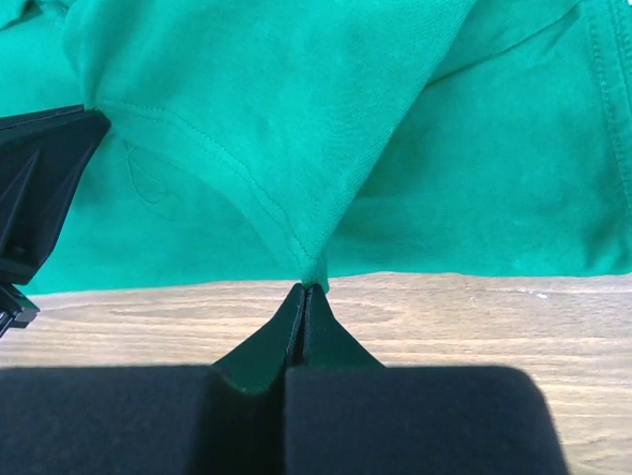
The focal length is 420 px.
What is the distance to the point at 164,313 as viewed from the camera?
27.9 centimetres

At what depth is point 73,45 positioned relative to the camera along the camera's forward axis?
0.189 metres

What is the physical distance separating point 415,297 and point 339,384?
18.7 centimetres

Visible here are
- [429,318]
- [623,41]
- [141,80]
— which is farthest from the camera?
[429,318]

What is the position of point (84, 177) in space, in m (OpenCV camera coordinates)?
(-0.133, -0.034, 0.241)

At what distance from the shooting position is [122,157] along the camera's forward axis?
0.226 m

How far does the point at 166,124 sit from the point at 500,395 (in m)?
0.200

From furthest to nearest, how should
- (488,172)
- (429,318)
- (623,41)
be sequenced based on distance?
(429,318) > (488,172) > (623,41)

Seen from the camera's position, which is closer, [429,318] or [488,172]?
[488,172]

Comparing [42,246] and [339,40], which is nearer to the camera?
[339,40]

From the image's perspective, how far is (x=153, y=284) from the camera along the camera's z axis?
265mm

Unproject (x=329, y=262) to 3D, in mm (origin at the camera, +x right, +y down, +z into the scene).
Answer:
(7, 12, 210)

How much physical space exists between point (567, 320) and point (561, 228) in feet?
0.166

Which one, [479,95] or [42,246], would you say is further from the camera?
[42,246]

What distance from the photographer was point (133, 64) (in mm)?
188

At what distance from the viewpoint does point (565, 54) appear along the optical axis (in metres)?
0.139

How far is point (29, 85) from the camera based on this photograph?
222 mm

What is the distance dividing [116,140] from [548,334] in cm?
23.9

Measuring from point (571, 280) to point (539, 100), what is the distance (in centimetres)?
8.3

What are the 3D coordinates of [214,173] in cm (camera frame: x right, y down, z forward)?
(-4.9, -3.1, 20.4)

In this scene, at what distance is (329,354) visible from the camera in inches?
3.35

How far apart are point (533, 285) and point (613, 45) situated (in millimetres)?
102

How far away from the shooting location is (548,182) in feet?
0.534
